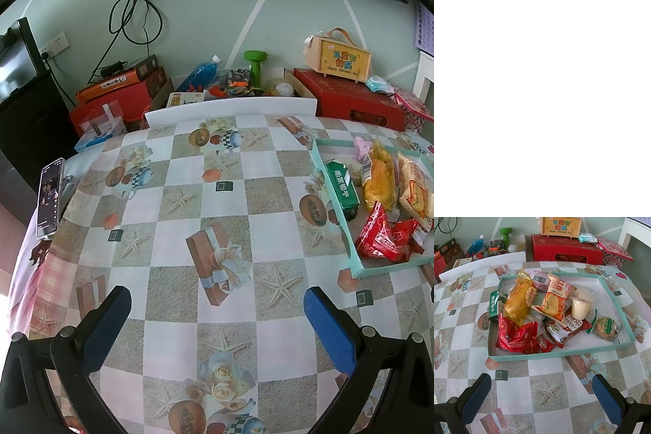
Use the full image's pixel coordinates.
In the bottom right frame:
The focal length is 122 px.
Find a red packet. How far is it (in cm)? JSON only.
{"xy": [516, 337], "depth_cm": 18.7}
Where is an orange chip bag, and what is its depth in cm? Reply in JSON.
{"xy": [554, 298], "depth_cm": 19.9}
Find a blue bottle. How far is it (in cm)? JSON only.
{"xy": [475, 244], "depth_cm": 43.5}
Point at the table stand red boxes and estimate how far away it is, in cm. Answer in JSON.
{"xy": [566, 249], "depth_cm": 40.5}
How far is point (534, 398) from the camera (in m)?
0.187
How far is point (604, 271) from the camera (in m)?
0.355
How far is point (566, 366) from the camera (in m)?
0.213
